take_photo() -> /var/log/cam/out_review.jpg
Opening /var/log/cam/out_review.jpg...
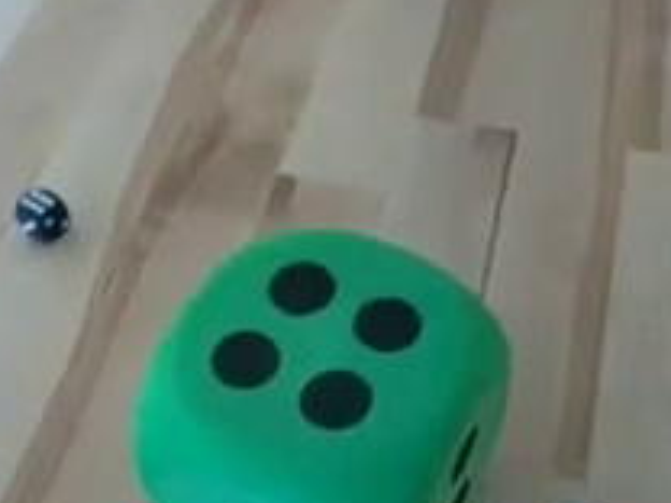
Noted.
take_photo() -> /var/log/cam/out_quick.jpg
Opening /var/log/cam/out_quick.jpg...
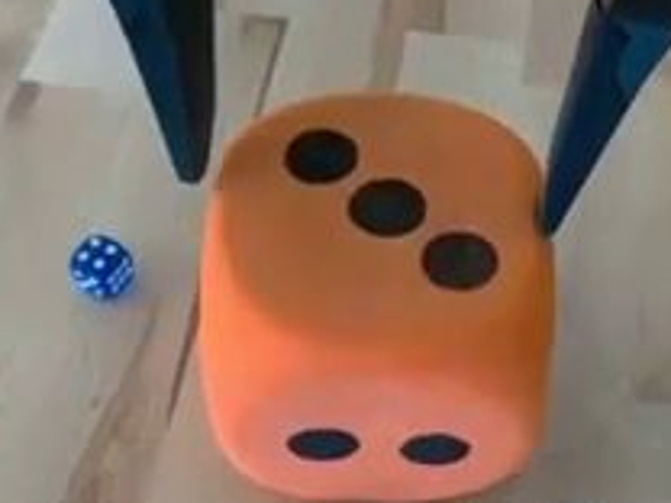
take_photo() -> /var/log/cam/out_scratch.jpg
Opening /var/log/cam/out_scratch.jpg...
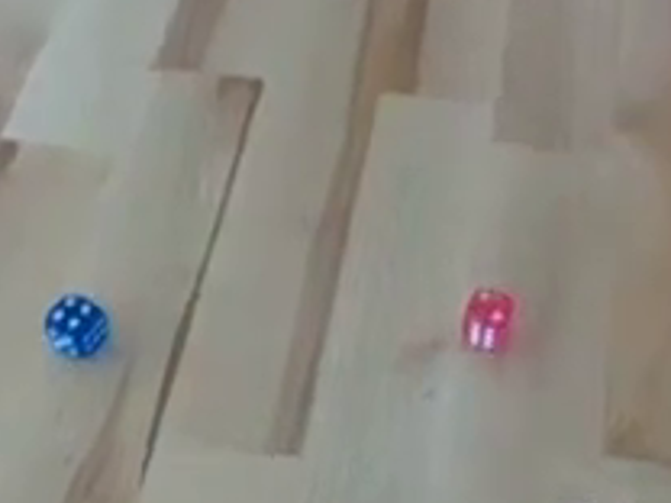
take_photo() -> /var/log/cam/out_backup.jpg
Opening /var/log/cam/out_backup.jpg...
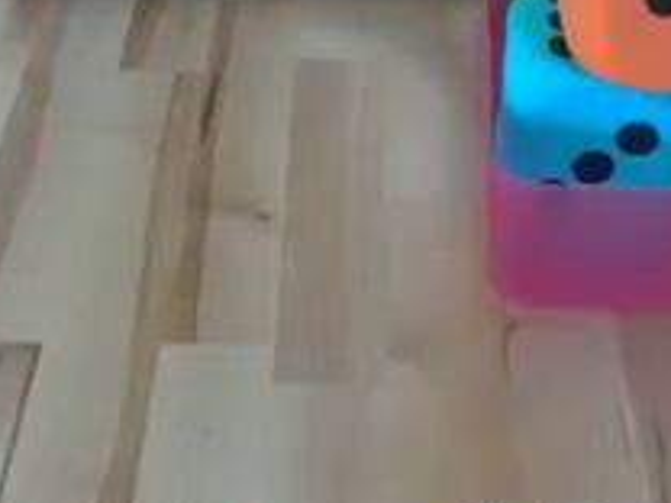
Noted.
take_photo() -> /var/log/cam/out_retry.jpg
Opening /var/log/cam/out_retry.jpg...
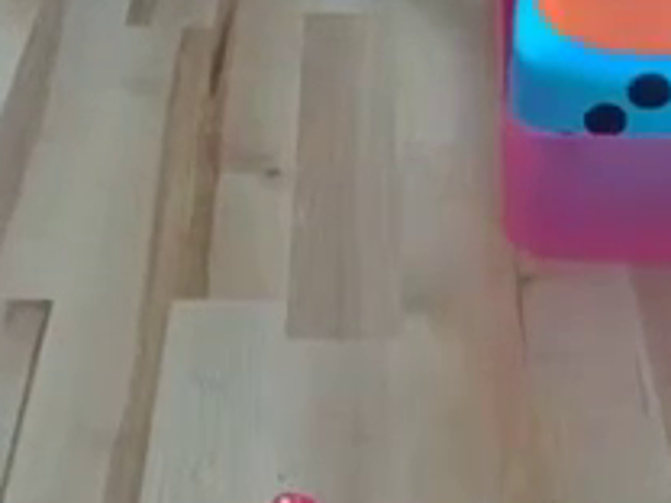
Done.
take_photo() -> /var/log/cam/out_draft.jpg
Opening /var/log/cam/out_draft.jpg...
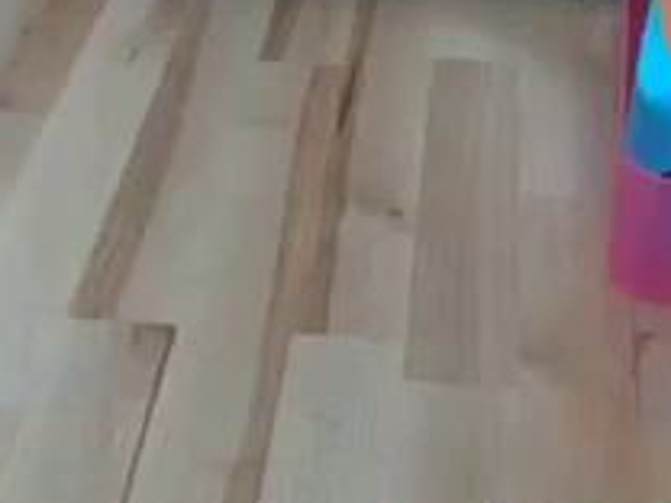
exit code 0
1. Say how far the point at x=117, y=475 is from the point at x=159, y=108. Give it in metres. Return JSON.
{"value_m": 0.213}
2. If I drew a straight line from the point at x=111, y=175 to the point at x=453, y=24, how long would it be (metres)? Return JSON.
{"value_m": 0.205}
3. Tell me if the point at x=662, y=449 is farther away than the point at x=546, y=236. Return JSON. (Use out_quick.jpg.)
{"value": true}
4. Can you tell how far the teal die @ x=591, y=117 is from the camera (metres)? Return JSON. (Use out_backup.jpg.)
{"value_m": 0.404}
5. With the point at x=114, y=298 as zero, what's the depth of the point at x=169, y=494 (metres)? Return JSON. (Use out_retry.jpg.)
{"value_m": -0.064}
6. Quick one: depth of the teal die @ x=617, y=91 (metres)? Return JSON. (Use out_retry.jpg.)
{"value_m": 0.402}
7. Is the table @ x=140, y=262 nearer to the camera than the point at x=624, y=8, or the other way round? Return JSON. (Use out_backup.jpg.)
{"value": "point at x=624, y=8"}
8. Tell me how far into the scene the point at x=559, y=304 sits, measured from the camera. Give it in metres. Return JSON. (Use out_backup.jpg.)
{"value_m": 0.417}
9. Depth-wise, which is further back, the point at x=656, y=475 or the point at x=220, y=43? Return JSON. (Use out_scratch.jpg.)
{"value": "point at x=220, y=43"}
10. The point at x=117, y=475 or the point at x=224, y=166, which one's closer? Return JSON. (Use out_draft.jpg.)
{"value": "point at x=117, y=475"}
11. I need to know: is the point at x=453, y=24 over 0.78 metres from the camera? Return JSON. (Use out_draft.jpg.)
{"value": false}
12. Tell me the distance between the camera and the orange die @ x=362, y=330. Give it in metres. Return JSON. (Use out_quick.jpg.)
{"value_m": 0.222}
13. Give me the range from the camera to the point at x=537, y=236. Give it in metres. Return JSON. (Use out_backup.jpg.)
{"value_m": 0.393}
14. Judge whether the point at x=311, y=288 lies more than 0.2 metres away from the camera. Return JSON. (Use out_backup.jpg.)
{"value": true}
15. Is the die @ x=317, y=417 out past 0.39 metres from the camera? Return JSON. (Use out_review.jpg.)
{"value": false}
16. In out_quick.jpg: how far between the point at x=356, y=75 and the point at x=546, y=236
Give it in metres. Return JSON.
{"value_m": 0.160}
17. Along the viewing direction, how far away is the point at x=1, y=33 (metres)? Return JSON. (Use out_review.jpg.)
{"value_m": 0.476}
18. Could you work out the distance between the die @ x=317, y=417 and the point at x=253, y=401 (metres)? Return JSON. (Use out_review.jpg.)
{"value_m": 0.016}
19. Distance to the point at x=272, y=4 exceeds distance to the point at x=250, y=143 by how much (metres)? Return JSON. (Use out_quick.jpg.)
{"value_m": 0.153}
